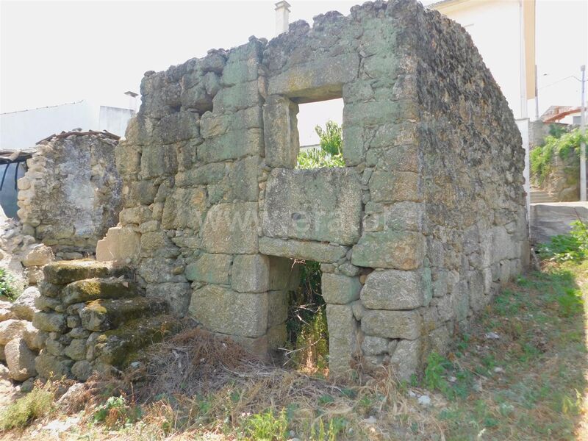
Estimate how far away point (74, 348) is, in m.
4.48
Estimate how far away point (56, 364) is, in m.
4.59
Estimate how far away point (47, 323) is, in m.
4.70
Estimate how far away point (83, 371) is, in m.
4.36
